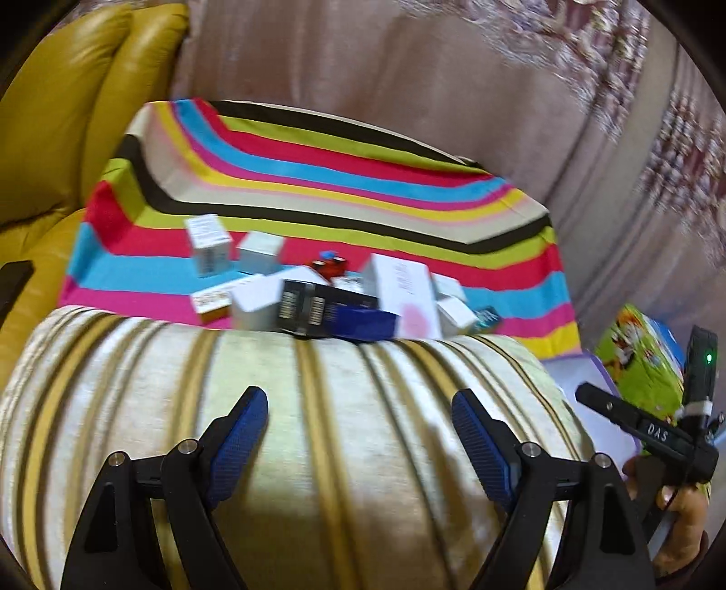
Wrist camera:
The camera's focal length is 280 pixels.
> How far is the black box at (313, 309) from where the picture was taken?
0.192m, roughly.
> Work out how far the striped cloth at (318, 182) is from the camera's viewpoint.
Roughly 0.537m.
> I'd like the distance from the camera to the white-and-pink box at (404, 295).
Roughly 0.259m.
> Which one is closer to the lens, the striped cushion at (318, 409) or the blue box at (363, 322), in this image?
The striped cushion is in front.
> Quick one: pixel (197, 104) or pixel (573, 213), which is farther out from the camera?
Pixel (573, 213), I'd say.
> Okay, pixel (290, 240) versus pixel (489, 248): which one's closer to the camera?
That's pixel (290, 240).
